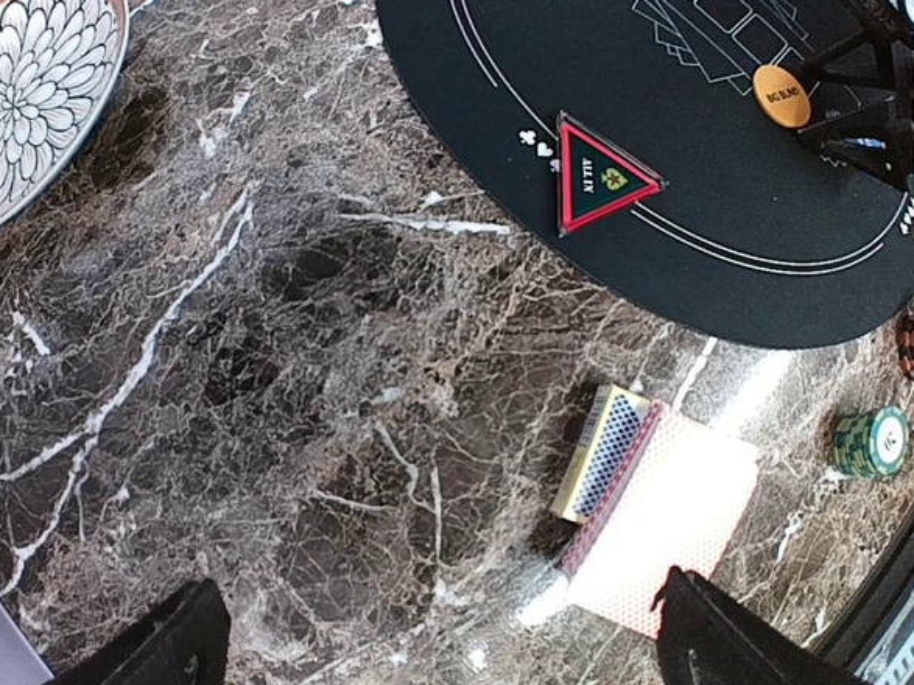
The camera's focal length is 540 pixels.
Which side of the black disc do I put my fingers on to slide it closer to the gripper, left or right, in the camera view?
A. right B. left
-> A
To make the centring error on the black disc worse, should the camera be rotated left or right?
A. right B. left
-> B
With image rows numbered from the top starting at zero, is the row number of the orange BIG BLIND button at pixel (780, 94) larger than that of the black disc?
A. yes B. no
-> B
